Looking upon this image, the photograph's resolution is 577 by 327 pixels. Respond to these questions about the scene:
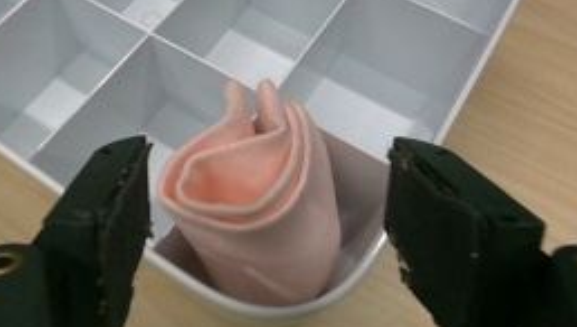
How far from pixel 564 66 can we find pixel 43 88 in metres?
0.285

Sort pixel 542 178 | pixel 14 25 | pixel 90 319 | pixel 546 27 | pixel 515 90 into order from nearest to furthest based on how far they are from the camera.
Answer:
pixel 90 319
pixel 14 25
pixel 542 178
pixel 515 90
pixel 546 27

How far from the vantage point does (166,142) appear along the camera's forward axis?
0.245 m

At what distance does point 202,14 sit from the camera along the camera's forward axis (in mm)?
241

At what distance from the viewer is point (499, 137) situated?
0.260 metres

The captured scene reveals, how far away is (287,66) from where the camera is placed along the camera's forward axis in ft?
0.882

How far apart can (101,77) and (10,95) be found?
0.048m

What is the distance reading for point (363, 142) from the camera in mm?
252

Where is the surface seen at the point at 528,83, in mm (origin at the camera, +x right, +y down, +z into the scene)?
(128, -43, 277)

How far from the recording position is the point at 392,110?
0.261 metres

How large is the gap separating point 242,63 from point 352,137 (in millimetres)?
73

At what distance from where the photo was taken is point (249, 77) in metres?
0.264

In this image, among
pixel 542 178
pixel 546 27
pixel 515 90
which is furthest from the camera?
pixel 546 27

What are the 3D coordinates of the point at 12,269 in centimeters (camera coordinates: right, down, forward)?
(-3.7, 1.4, 6.2)

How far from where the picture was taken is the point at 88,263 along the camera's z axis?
67 mm

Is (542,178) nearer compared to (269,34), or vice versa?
(542,178)

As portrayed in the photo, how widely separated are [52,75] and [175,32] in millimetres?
78

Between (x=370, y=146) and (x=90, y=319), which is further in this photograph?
(x=370, y=146)

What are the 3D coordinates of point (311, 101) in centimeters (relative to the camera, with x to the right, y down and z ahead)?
(1.2, -3.3, 25.8)

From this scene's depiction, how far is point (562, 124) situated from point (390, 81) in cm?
9.0

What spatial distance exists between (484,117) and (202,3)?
6.15 inches

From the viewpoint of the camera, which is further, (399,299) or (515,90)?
(515,90)

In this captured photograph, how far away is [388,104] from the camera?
0.261 metres
